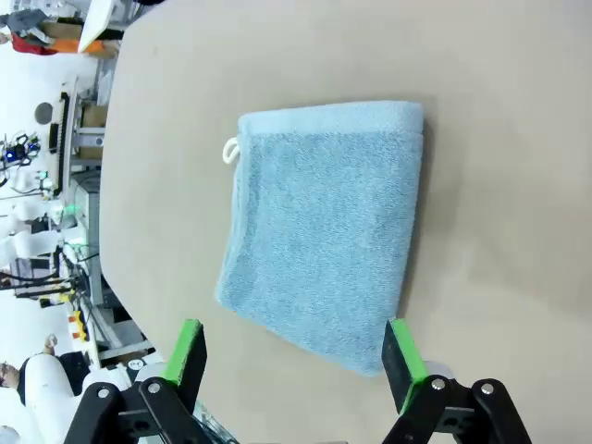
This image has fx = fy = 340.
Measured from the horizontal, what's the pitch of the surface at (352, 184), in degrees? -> Approximately 6°.
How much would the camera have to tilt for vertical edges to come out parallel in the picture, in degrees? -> Approximately 47°.
